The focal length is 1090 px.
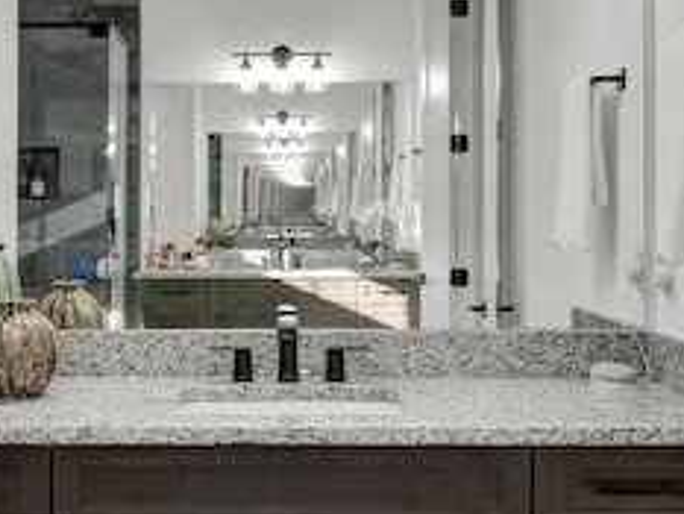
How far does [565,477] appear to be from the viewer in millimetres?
1968

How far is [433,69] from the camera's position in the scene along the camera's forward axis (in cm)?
258

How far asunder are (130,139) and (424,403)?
0.93 metres

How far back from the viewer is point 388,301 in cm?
253

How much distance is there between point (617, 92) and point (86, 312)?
1.31 m

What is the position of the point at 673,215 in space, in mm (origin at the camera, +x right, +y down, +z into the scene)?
(615, -79, 2080)

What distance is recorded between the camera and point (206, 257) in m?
2.58

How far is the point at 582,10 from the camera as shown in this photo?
249 cm

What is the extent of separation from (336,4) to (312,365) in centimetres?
86

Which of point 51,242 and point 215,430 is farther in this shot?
point 51,242

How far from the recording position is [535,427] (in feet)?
6.43

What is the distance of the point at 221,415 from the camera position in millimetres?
2078

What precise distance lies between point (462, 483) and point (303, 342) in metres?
0.66

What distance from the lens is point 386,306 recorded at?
2.53 meters

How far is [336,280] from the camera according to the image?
2558 mm

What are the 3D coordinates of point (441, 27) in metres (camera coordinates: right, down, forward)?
(0.23, -0.54, 2.57)

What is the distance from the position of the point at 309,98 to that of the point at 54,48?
615 mm

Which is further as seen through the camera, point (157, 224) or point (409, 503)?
point (157, 224)

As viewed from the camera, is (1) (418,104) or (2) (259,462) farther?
(1) (418,104)

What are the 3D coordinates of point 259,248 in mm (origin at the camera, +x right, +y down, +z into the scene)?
(-200, -23, 2583)

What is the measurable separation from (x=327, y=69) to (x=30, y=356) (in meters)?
0.99
